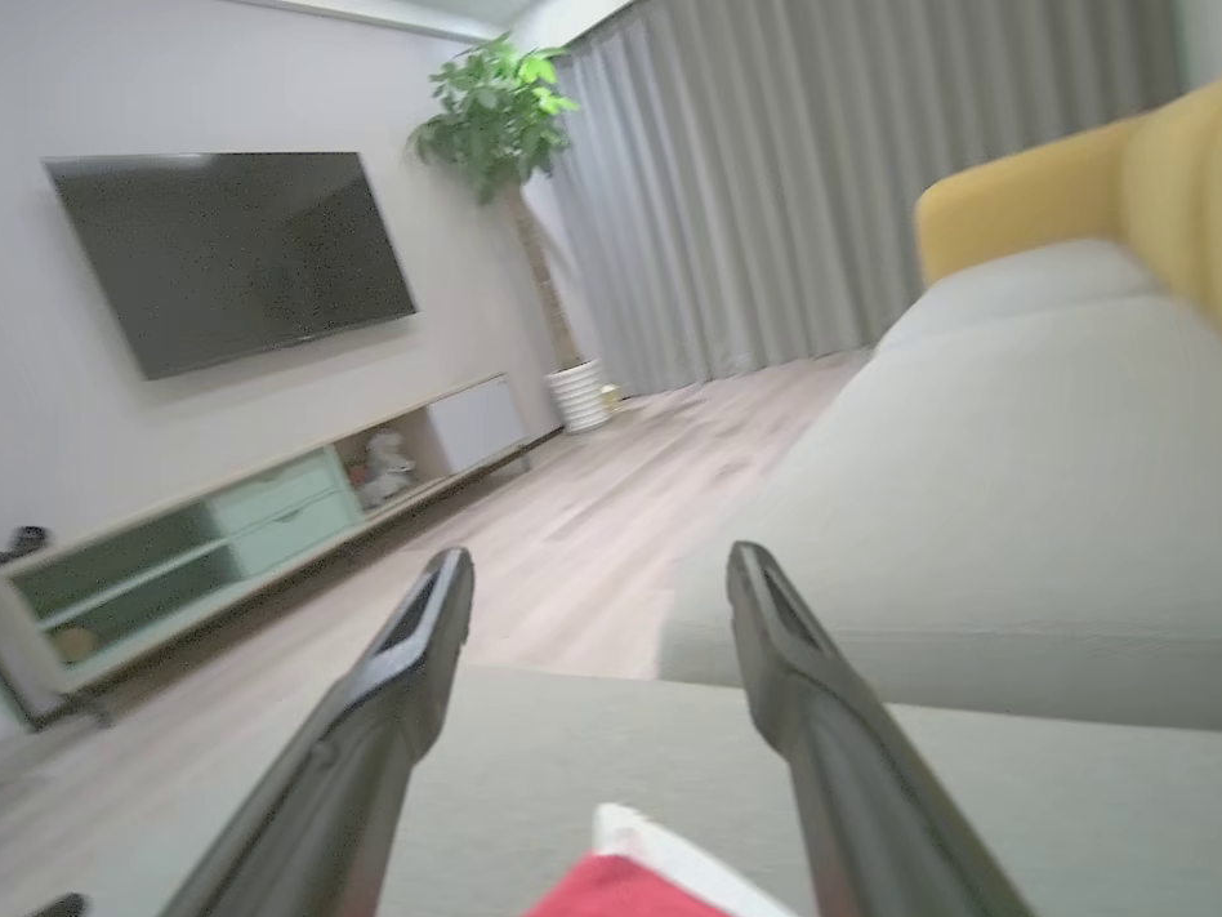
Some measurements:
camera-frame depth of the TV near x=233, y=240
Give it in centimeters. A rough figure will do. 238 cm.
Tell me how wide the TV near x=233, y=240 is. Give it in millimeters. I'd say 755 mm.
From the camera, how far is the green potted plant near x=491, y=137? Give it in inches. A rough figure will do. About 127 in.
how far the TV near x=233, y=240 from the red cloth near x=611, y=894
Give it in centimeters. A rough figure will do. approx 282 cm
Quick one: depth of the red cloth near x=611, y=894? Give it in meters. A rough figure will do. Maybe 0.20 m.
